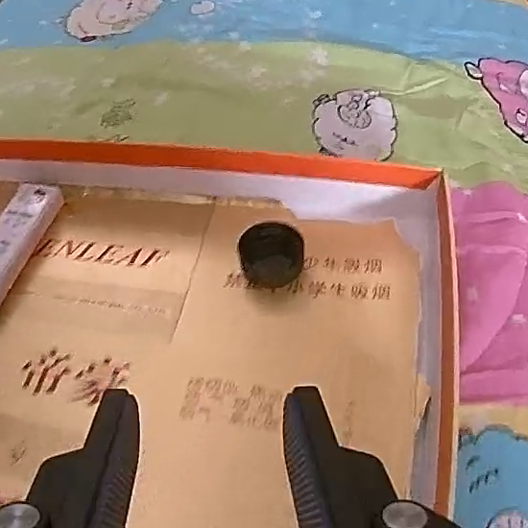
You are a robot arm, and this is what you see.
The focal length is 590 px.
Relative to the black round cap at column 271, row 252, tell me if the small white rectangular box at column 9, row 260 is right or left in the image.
left
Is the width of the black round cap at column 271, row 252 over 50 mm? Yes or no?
no
